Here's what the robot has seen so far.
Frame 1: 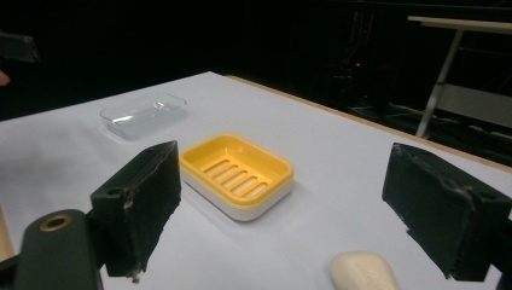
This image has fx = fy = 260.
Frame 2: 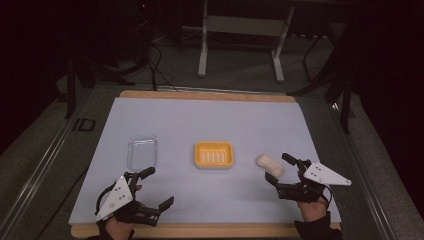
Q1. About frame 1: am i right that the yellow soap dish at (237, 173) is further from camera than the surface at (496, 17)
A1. no

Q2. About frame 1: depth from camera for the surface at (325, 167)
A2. 14.8 inches

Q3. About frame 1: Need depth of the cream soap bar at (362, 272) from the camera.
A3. 8.0 inches

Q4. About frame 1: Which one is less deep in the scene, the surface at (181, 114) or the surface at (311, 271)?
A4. the surface at (311, 271)

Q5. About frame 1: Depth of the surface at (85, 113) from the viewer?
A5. 20.1 inches

